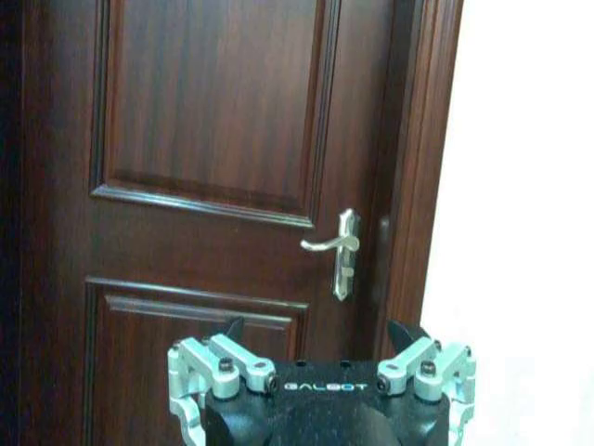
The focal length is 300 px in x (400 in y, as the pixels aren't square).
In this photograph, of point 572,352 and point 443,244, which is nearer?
point 443,244

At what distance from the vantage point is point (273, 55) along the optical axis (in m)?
0.601

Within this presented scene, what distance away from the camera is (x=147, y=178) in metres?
0.595

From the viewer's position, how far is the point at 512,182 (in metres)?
0.575

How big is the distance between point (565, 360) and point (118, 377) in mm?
938

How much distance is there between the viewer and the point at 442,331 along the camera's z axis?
1.922 ft

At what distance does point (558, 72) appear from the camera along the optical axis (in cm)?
56.6

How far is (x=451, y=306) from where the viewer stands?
58.5 centimetres

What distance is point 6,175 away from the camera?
52.6 centimetres

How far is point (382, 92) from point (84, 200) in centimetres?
62.0

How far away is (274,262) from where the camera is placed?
25.05 inches

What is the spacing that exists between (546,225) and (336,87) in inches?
18.28

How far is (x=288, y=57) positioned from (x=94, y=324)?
0.568 metres

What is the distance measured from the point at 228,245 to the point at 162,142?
20.0 centimetres

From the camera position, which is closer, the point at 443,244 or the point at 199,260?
the point at 443,244

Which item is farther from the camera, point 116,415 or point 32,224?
point 116,415

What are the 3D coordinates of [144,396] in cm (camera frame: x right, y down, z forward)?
(-33.9, 27.1, 63.6)

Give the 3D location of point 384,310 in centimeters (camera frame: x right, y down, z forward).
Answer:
(15.2, 11.7, 55.9)

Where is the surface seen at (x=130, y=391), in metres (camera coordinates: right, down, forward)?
(-0.366, 0.262, 0.631)

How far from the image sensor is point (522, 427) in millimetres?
631

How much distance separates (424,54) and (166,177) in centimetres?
51.4
